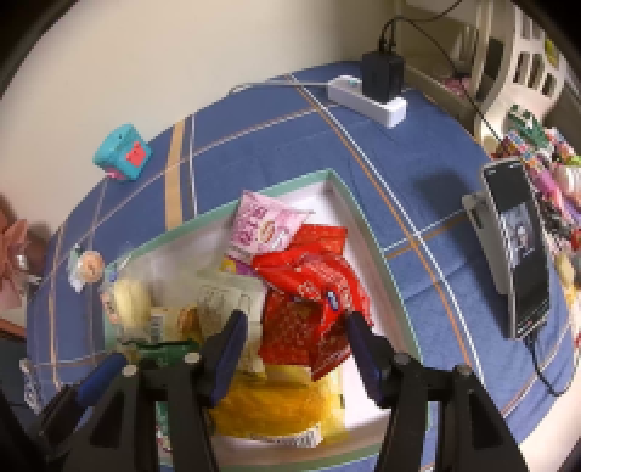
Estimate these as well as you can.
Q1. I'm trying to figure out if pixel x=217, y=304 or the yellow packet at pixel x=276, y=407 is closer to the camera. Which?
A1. the yellow packet at pixel x=276, y=407

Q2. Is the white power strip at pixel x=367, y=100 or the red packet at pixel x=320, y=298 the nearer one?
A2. the red packet

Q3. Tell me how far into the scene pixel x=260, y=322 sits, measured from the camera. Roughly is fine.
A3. 14 centimeters

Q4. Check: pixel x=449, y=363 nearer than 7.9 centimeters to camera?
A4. no

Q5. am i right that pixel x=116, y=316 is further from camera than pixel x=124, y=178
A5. no

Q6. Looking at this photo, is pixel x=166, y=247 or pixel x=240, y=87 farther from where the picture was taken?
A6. pixel x=240, y=87

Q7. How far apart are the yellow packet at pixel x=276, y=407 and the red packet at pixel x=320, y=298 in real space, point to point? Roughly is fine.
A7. 7 centimeters

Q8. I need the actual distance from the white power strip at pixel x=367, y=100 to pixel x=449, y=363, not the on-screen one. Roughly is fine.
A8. 31 centimeters

